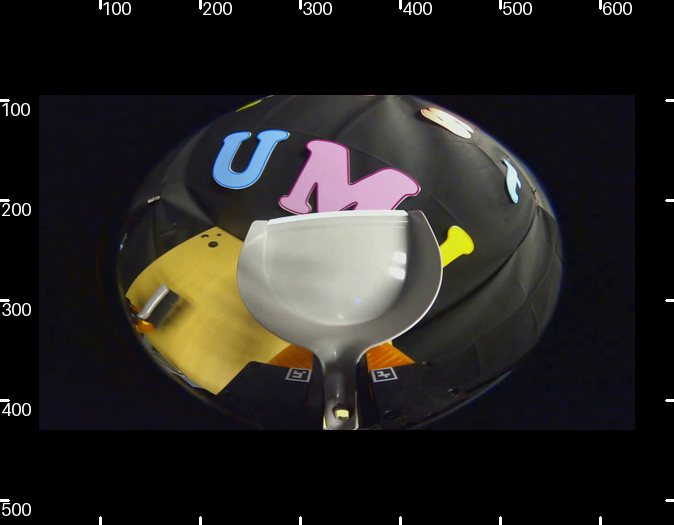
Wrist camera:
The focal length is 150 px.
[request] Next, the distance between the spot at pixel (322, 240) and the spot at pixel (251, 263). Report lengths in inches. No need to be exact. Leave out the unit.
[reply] 3
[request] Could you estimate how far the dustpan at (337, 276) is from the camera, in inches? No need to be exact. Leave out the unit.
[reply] 6
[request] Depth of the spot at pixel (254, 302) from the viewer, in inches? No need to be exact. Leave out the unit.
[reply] 5
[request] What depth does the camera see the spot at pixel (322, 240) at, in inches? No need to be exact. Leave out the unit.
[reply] 6
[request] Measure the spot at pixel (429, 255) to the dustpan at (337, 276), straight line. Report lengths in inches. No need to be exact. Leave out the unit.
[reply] 4
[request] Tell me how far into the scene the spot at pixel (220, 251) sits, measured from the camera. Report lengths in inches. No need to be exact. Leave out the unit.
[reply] 22
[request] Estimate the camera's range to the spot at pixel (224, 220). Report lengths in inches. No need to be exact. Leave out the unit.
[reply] 24
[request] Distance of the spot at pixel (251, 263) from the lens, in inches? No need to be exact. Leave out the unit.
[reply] 6
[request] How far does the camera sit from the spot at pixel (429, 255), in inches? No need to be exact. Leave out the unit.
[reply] 5
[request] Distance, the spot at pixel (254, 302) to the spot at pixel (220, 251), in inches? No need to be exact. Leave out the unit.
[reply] 27
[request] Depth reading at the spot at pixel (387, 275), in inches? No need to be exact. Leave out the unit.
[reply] 6
